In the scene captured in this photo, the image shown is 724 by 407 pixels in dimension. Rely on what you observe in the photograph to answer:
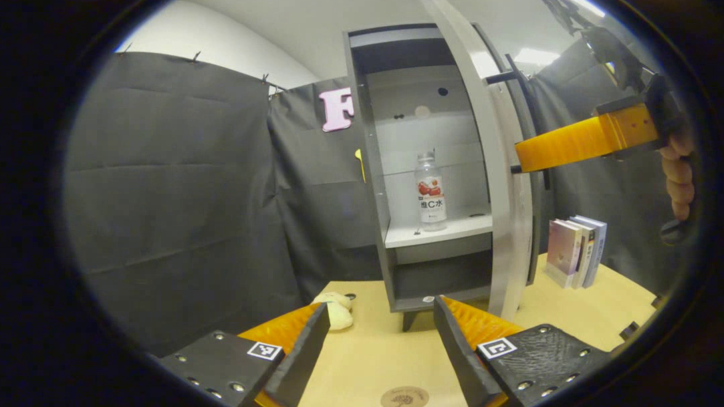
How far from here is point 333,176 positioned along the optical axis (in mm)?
1157

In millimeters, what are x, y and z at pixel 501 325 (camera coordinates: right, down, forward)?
(76, 80, 82)

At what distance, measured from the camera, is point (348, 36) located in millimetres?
425

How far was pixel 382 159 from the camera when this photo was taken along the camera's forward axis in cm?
74.6

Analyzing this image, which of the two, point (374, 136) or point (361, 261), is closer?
point (374, 136)

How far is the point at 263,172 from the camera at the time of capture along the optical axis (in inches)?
44.60

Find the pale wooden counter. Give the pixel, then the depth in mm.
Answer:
(375, 349), 490 mm

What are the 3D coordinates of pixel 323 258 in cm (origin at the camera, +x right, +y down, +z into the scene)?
(-21.8, 35.5, 116.8)

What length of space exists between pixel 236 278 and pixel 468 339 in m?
1.085

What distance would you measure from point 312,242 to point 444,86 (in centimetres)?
109.4

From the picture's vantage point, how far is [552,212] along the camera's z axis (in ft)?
2.707

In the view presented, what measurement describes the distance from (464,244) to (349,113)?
1044 mm

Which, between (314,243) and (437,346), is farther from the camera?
(314,243)

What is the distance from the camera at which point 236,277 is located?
86.4 cm

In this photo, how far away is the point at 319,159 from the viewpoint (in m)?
1.180

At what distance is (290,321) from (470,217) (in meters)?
0.579

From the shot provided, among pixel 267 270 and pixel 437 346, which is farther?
pixel 267 270

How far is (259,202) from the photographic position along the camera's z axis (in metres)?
1.074
